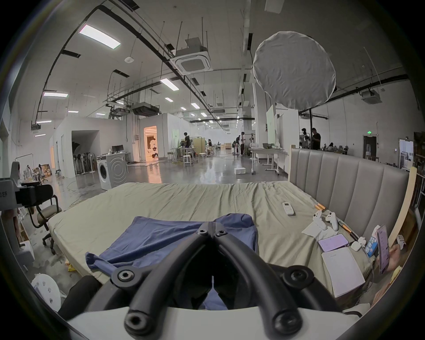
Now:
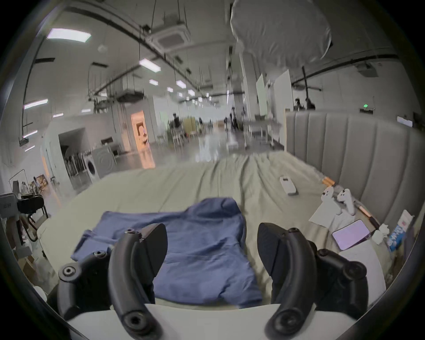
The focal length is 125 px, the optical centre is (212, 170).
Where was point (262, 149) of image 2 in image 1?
[267, 174]
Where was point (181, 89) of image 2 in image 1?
[194, 110]
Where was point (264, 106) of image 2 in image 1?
[272, 134]
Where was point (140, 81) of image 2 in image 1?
[157, 96]
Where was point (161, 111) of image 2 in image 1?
[173, 128]
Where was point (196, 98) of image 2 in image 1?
[207, 120]
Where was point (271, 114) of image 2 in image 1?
[279, 144]
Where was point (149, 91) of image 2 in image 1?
[164, 108]
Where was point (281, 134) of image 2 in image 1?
[286, 163]
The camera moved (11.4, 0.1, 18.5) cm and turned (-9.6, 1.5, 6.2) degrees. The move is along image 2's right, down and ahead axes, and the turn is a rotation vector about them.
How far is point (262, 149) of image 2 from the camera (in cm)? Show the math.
In image 1: (267, 174)
Lens distortion: small
Without the rotation = (267, 174) rotated by (9.6, -1.5, -6.2) degrees = (263, 147)
Shift in y = 147 - 149 = -2 px, too small to triangulate
Depth ≈ 306.1 cm
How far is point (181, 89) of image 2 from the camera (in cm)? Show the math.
In image 1: (194, 110)
Lens distortion: too large to triangulate
Depth ≈ 672.6 cm
